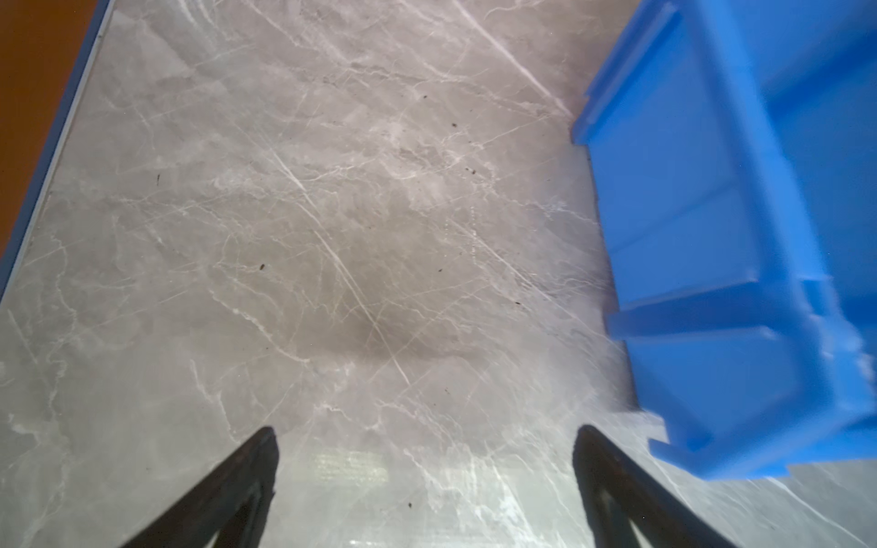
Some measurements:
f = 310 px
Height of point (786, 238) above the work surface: 11.1 centimetres.
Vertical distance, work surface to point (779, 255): 10.9 centimetres.
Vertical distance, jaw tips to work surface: 9.9 centimetres.
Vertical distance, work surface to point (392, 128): 0.0 centimetres.
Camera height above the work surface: 20.3 centimetres.
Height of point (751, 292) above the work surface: 9.9 centimetres.
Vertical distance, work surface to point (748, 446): 8.3 centimetres.
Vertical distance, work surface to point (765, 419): 9.1 centimetres.
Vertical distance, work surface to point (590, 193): 0.0 centimetres.
